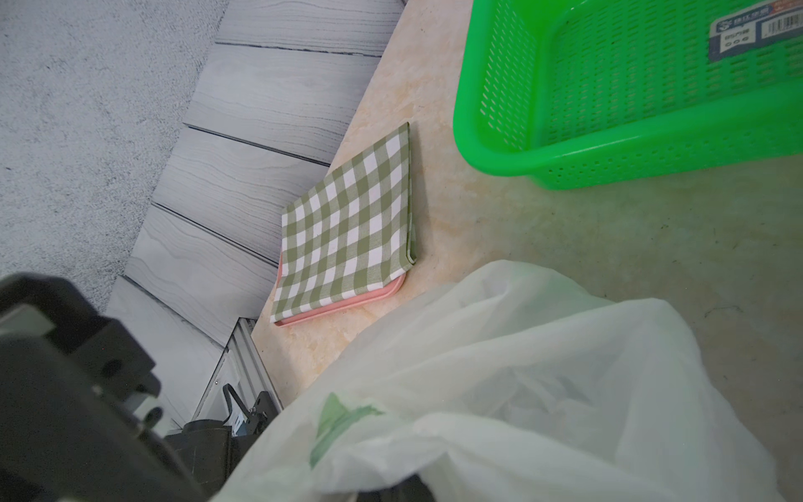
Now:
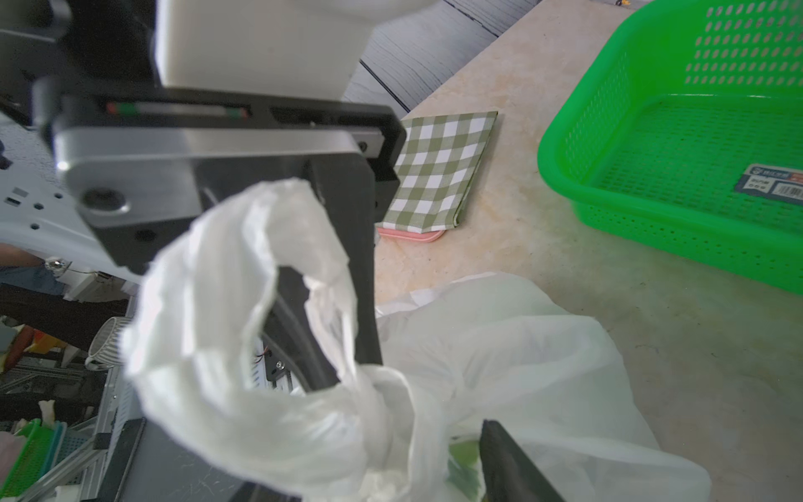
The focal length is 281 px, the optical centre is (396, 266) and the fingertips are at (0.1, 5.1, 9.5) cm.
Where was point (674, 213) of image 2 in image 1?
[655, 127]
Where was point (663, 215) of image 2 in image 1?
[642, 137]
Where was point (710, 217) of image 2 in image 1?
[702, 108]
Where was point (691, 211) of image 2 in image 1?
[673, 113]
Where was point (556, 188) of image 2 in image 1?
[494, 172]
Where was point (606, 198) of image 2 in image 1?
[561, 152]
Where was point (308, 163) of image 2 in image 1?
out of view
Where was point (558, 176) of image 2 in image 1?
[492, 156]
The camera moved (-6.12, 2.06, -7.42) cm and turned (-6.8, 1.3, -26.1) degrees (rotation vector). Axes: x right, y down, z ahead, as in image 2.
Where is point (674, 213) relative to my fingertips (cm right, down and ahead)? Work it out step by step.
Match in image 1: (655, 127)
Lens distortion: small, but non-square pixels can throw off triangulation
Estimated depth ≈ 21.2 cm
Right of the camera ≈ 21.0 cm
Down from the camera ≈ -3.8 cm
From the fingertips = (right, down, depth) - fingertips = (21.0, -3.8, 21.2) - (0.1, 5.1, 9.5) = (20.9, -8.9, 11.7) cm
Would closing now pinch that exact spot? no
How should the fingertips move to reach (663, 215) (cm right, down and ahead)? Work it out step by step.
Match in image 1: (642, 137)
Lens distortion: small, but non-square pixels can throw off triangulation
Estimated depth ≈ 21.6 cm
Right of the camera = (x - centre x) · depth / focal length = (663 - 396) · 21.6 / 281 = 20.5 cm
Down from the camera = (y - centre y) · depth / focal length = (215 - 266) · 21.6 / 281 = -3.9 cm
From the fingertips = (right, down, depth) - fingertips = (20.5, -3.9, 21.6) - (0.1, 5.1, 9.5) = (20.4, -9.0, 12.1) cm
Would closing now pinch that exact spot? no
